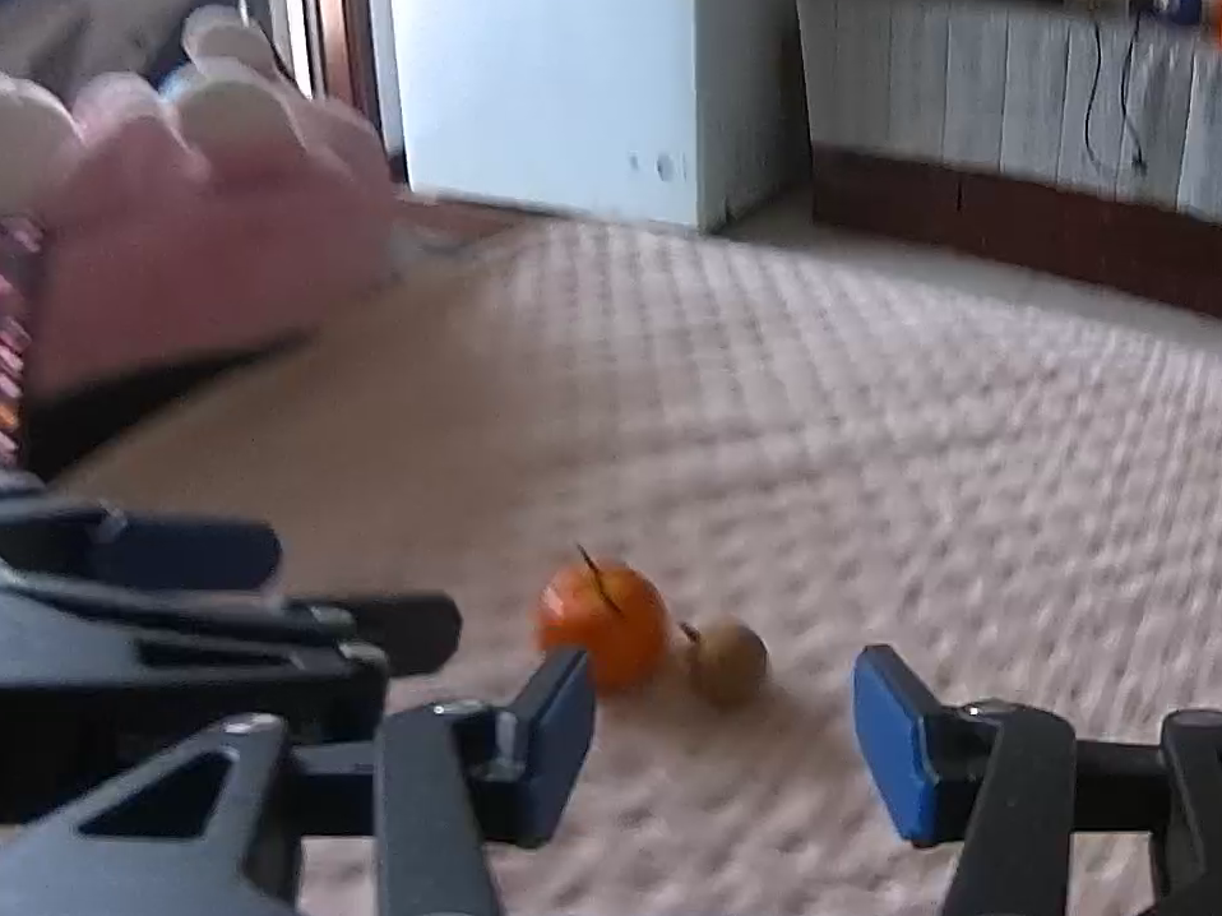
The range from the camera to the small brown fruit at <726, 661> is 0.27 meters.
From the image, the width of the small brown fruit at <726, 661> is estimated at 0.02 meters.
